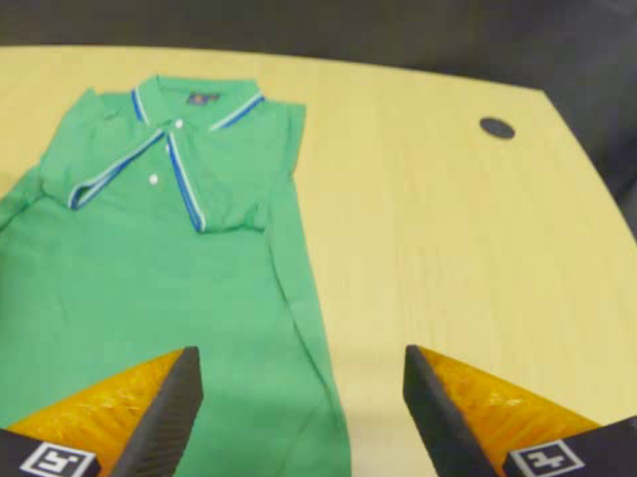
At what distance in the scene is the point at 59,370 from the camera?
265 mm

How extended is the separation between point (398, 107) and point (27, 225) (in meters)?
0.489

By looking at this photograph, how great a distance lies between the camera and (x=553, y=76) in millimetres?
605

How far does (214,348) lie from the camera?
305 millimetres

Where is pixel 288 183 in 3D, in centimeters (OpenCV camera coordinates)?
(-3.1, -6.3, 43.1)

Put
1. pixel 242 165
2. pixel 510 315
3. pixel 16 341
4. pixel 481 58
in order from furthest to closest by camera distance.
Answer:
1. pixel 481 58
2. pixel 242 165
3. pixel 510 315
4. pixel 16 341

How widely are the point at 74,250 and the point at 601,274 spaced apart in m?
0.519

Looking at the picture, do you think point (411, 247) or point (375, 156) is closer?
point (411, 247)

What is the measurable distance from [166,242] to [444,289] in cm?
24.9

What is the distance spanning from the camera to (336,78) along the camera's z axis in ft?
1.976

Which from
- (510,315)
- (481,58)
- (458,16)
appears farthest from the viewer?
(481,58)

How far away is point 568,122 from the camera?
677 millimetres

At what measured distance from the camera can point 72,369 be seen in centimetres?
26.9

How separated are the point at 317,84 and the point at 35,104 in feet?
1.361

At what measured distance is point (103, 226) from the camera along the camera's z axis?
0.360 m

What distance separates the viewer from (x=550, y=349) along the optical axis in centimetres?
32.6

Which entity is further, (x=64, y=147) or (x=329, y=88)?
(x=329, y=88)

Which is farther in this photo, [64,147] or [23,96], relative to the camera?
[23,96]

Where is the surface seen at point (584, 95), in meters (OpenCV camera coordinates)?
(0.486, -0.268, 0.621)

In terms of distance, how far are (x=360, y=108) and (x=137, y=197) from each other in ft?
1.060

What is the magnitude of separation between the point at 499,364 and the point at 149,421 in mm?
296

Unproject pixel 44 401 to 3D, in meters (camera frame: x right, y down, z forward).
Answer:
(-0.194, 0.147, 0.246)

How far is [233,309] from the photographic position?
329 millimetres
